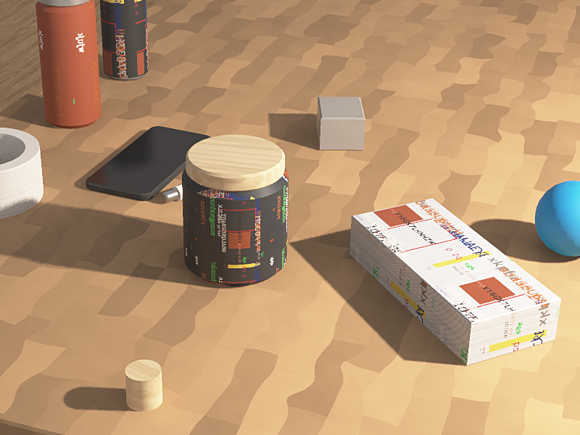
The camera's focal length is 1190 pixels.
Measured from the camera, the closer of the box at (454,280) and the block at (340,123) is the box.
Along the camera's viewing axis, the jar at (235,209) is 0.96 metres out.
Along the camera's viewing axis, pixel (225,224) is 0.97 metres out.
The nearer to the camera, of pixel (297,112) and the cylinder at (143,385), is the cylinder at (143,385).
